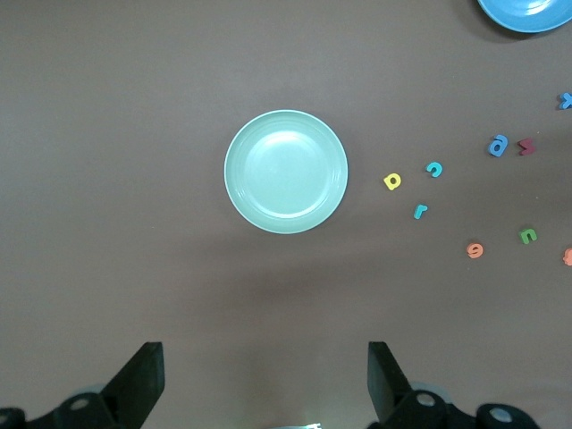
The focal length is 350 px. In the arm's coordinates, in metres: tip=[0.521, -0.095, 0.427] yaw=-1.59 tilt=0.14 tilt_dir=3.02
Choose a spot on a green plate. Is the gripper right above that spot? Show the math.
Green plate: pixel (284, 163)
Spot straight below the gripper: (285, 198)
Error right in the picture ≈ 0.000 m
Error up in the picture ≈ 0.058 m
Picture right, in the arm's axes = (cos(yaw), sin(yaw)) = (cos(-1.59), sin(-1.59)) = (-0.019, -1.000)
Picture up, in the arm's axes = (-sin(yaw), cos(yaw)) = (1.000, -0.019)
Move = error right · picture right + error up · picture up = 0.000 · (-0.019, -1.000) + 0.058 · (1.000, -0.019) = (0.058, -0.001) m
Goal = tip + move = (0.521, -0.095) + (0.058, -0.001) = (0.579, -0.096) m
Length of the move = √(0.058² + (-0.001)²) = 0.058 m
Lined up (within 0.02 m)? 0.058 ≥ 0.02, so no
